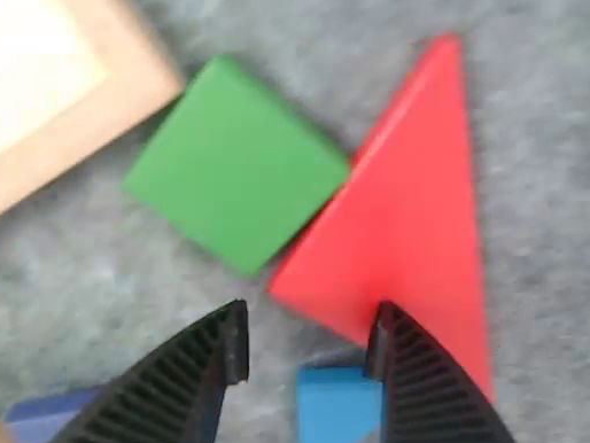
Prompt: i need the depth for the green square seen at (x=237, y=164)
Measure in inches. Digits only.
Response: 4.2

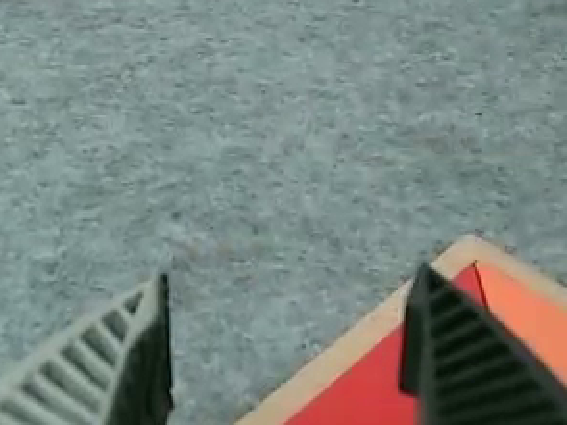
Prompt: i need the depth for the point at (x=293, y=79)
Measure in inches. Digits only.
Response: 14.3

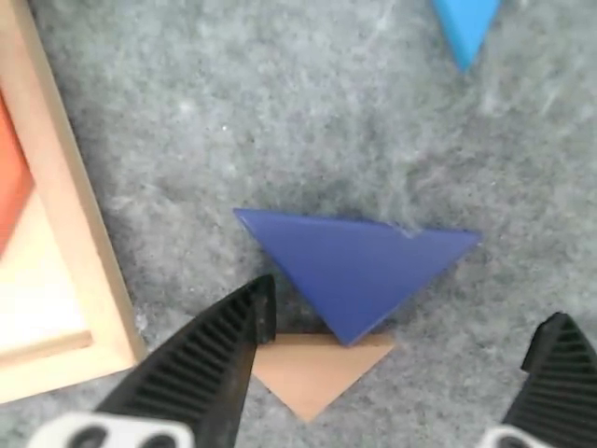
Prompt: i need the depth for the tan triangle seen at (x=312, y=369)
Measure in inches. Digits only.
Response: 4.6

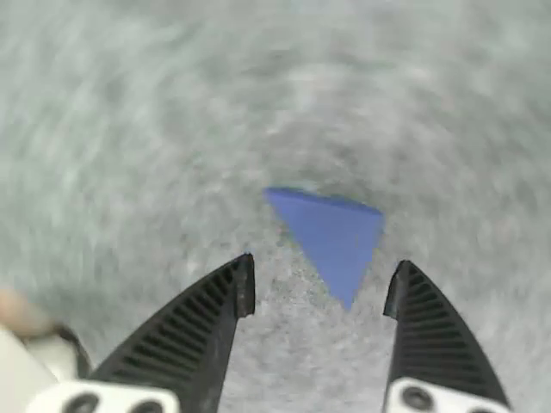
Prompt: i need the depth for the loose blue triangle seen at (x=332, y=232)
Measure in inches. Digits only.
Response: 6.4

